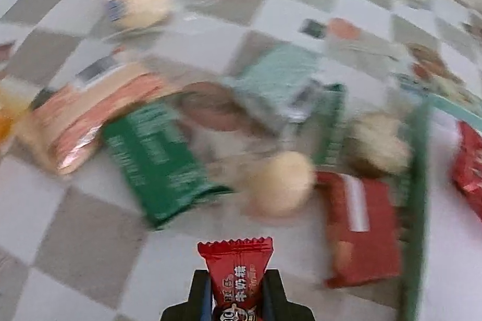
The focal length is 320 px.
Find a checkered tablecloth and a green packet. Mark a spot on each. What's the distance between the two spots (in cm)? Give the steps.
Checkered tablecloth: at (88, 225), depth ~ 19.2 cm
Green packet: at (156, 163), depth ~ 18.3 cm
Difference in the image plane ~ 6.2 cm
Depth difference = 19.2 - 18.3 = 0.9 cm
Distance = sqrt(difference in the image plane**2 + depth difference**2) = sqrt(6.2**2 + 0.9**2) = 6.3 cm
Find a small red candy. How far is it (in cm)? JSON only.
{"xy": [237, 283], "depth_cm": 11.8}
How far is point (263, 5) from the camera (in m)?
0.266
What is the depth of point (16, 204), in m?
0.190
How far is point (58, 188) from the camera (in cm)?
19.7
